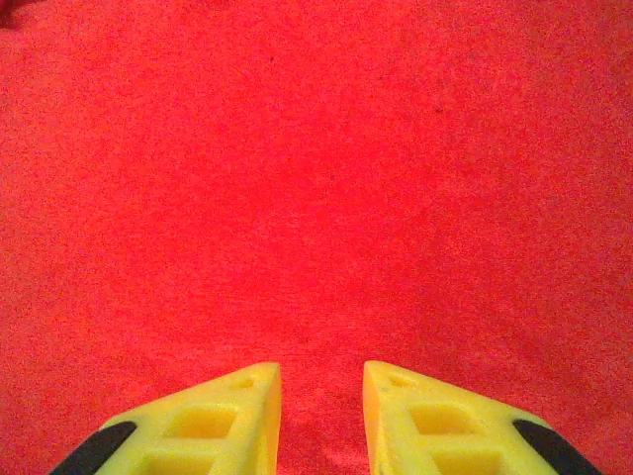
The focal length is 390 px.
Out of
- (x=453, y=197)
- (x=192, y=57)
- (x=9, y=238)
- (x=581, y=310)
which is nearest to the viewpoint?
(x=581, y=310)

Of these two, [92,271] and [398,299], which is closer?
[398,299]

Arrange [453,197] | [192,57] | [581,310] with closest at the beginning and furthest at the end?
[581,310] < [453,197] < [192,57]

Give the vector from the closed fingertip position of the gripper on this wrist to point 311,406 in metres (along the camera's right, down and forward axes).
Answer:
(-0.005, 0.040, 0.076)

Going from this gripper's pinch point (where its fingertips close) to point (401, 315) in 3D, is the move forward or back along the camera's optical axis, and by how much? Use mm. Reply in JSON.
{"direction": "forward", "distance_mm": 64}

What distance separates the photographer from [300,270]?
0.582ft

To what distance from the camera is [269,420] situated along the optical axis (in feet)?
0.25

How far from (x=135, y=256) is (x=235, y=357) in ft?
0.28

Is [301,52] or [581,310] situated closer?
[581,310]

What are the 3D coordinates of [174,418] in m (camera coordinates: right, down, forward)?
(-0.025, 0.032, 0.066)

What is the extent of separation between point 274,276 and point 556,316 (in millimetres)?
115

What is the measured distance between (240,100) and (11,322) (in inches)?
8.96

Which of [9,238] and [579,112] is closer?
[579,112]

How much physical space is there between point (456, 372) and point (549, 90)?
0.11 m

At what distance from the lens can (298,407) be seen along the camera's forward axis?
0.563 ft

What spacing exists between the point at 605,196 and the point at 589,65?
1.87 inches

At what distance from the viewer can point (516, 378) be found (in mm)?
138

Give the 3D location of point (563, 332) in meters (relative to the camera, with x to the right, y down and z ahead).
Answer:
(0.085, 0.034, 0.134)

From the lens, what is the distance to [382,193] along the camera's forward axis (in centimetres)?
16.5

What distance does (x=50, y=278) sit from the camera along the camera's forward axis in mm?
252

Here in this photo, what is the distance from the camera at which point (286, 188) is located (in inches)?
7.24

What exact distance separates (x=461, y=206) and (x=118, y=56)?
0.749 ft

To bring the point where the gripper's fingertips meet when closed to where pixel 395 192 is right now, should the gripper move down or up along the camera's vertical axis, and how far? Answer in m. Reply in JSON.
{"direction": "up", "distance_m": 0.053}

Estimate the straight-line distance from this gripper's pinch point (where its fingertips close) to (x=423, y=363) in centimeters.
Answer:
7.3

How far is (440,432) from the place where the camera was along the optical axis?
2.85 inches

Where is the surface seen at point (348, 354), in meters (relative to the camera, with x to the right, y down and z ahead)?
(0.012, 0.051, 0.165)

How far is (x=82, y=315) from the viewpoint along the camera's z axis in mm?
235
